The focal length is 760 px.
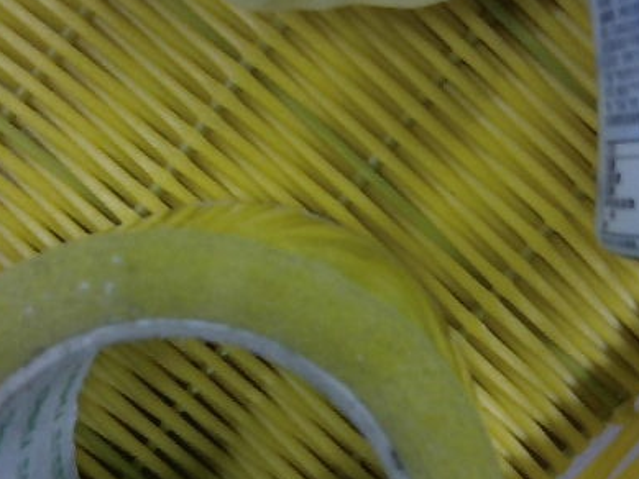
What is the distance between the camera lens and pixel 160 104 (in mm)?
165

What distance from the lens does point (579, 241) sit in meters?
0.163

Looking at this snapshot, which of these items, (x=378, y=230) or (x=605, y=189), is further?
(x=378, y=230)

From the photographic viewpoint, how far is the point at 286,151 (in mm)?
165

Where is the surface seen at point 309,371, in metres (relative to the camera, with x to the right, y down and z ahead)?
(-0.002, 0.021, 0.119)

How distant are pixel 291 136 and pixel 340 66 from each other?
18 mm

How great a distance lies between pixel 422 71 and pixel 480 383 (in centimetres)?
7.0

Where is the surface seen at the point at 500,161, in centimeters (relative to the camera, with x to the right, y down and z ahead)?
(3.9, -1.7, 16.3)

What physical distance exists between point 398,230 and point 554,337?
0.042 metres

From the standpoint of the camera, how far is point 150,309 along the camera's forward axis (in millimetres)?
119

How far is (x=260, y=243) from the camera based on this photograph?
117 mm

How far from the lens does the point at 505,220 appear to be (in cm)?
16.4

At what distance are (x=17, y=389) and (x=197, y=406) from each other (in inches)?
2.16

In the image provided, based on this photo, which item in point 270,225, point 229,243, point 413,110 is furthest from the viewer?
point 413,110

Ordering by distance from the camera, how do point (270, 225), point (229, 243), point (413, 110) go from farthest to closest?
point (413, 110)
point (270, 225)
point (229, 243)

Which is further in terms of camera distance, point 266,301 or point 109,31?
point 109,31

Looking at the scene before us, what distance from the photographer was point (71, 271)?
0.119 meters

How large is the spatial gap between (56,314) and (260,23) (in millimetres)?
76

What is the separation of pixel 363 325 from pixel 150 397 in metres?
0.077

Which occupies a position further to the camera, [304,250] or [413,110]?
[413,110]

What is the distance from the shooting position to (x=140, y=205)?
0.552ft

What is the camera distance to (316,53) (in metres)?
0.162

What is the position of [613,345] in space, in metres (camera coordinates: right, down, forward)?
(0.065, 0.023, 0.166)
